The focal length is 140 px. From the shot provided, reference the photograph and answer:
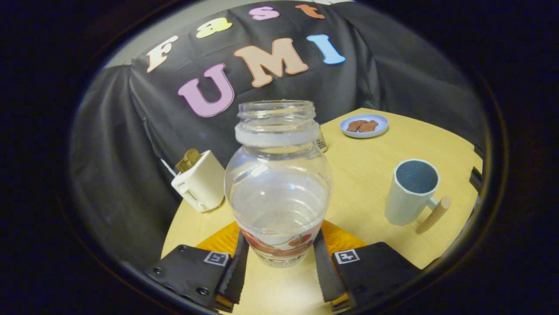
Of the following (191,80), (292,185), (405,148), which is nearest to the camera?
(292,185)

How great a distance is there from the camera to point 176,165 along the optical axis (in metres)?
0.39

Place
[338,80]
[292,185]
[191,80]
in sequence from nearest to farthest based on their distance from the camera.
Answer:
[292,185]
[191,80]
[338,80]

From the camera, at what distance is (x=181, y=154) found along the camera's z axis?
70.0 cm

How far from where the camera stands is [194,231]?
0.33m

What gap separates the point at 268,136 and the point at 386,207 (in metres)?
0.24

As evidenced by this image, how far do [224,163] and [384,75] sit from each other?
4.277 ft

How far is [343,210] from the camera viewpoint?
0.801ft

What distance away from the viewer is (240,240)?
0.09 m

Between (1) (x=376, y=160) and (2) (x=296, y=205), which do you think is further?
(1) (x=376, y=160)

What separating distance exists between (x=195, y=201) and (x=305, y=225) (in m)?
0.43

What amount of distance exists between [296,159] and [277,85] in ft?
2.36

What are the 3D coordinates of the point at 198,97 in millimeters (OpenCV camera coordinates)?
(-443, -392, 577)

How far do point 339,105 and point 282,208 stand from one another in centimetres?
84.4

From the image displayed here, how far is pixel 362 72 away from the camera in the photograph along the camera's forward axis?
62.8 cm

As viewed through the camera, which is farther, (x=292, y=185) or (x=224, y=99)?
(x=224, y=99)

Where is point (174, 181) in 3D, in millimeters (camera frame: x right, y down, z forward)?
(-335, 64, 346)

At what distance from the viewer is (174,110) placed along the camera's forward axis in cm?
57.2

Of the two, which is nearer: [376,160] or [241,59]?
[376,160]

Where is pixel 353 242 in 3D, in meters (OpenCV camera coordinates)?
(0.054, 0.069, 0.082)

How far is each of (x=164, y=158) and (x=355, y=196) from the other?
1.00m

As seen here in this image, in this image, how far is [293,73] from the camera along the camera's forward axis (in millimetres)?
606

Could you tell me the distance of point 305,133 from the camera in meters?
0.07
